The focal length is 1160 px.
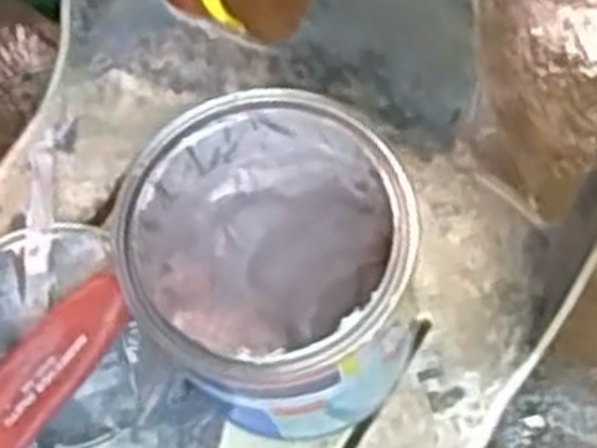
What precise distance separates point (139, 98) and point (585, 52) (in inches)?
24.90

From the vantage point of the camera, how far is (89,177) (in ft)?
2.764

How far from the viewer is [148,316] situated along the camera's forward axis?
614 mm

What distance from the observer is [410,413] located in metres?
0.784

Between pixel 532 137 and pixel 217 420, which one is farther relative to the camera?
pixel 532 137

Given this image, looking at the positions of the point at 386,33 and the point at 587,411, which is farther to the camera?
the point at 587,411

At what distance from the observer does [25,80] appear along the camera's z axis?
136.9 cm

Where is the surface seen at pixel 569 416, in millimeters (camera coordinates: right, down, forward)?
(279, 198, 1179)

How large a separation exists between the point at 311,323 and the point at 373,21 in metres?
0.217

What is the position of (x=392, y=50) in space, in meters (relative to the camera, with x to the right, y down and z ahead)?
(0.067, -0.124, 0.824)

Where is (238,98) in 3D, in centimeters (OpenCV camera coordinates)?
(-3.3, -6.9, 64.1)

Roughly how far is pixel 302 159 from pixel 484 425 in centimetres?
21.4

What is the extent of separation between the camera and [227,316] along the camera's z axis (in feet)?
2.602

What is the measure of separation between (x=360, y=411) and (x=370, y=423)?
11mm

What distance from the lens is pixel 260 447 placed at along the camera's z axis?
0.792 meters

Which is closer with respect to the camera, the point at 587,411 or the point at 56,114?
the point at 56,114

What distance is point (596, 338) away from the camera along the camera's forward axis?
3.909 feet

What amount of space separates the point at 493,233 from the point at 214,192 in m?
0.199

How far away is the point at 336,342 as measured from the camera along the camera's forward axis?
1.990 feet

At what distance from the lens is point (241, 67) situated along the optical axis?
864 mm

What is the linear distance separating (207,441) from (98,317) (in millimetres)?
112
